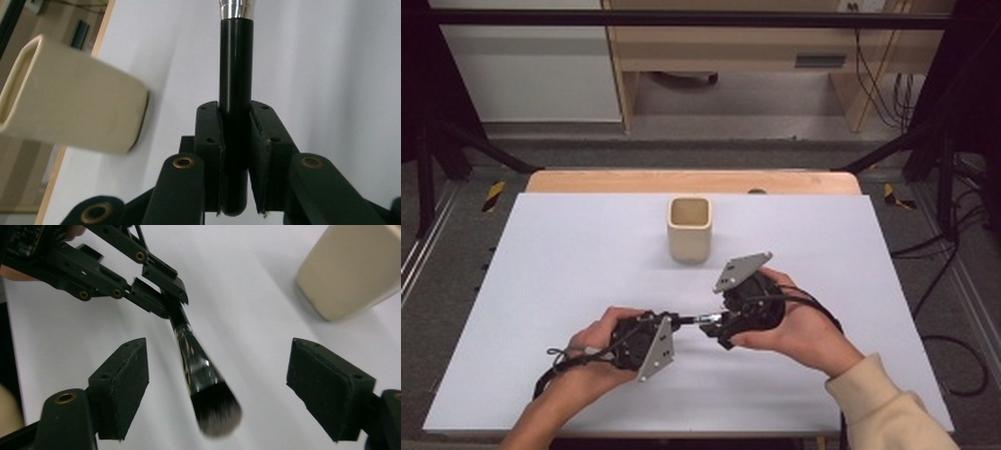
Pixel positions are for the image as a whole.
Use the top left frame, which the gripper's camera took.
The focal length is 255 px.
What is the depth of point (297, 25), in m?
0.168
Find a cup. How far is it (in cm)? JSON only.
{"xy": [69, 104], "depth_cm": 20.1}
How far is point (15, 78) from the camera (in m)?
0.234
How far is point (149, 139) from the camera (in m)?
0.253
